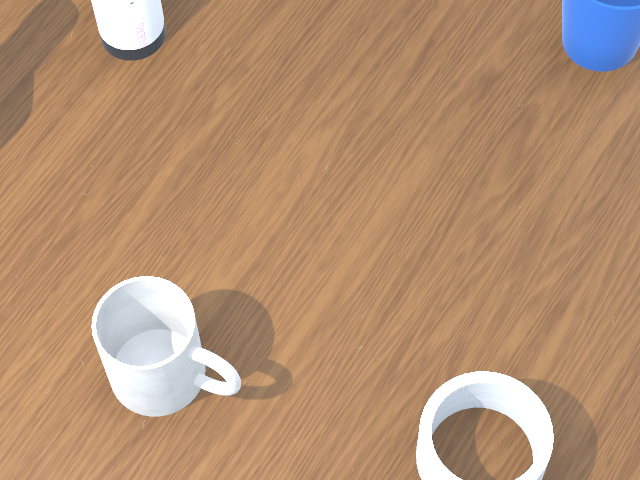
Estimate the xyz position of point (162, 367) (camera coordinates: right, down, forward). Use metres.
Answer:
(-0.108, 0.087, 0.977)

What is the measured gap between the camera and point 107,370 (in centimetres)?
100.8

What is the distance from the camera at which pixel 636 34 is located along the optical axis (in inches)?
44.80

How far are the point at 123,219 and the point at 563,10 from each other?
392 millimetres

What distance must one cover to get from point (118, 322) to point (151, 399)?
6.3cm

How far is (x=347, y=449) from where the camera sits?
3.399ft

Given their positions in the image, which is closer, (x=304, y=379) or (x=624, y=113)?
(x=304, y=379)

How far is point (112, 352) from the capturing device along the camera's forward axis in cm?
105.6

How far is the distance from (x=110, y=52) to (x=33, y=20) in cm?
7.8

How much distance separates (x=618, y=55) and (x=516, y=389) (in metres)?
0.319

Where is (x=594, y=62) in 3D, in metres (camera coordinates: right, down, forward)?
(0.226, -0.146, 1.177)

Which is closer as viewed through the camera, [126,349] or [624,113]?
[126,349]

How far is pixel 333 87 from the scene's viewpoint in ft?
3.889

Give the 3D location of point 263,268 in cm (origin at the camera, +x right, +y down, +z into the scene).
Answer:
(-4.4, 2.2, 110.6)

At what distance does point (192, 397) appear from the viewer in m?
1.052

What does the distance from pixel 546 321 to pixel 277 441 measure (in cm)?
22.4

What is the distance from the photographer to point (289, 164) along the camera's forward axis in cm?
115.1

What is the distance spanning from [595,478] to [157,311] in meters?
0.339

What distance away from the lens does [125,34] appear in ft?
3.832

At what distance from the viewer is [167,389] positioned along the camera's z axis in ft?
3.318
